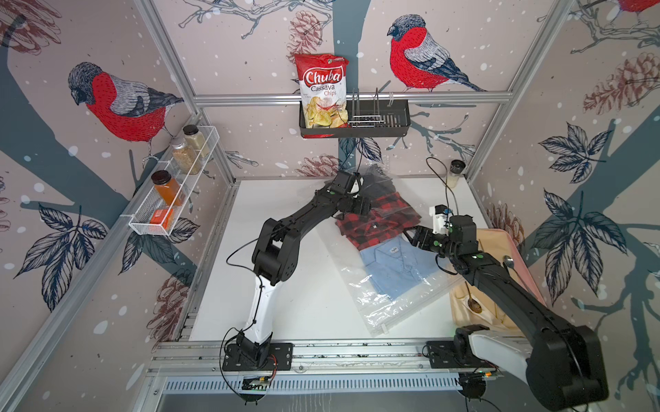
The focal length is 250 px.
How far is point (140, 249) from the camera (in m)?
0.722
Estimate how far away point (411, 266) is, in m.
0.912
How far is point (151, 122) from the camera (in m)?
0.778
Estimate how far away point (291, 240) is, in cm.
55.7
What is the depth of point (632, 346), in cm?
59.1
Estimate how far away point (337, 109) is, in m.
0.885
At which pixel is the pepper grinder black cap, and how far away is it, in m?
(457, 167), 1.116 m
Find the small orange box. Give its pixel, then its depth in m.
(159, 217), 0.684 m
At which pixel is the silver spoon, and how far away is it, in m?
(509, 261), 0.931 m
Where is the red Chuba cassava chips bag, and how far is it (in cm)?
(322, 78), 83.1 cm
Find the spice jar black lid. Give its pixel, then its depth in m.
(189, 129), 0.817 m
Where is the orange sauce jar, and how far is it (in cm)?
(166, 185), 67.2 cm
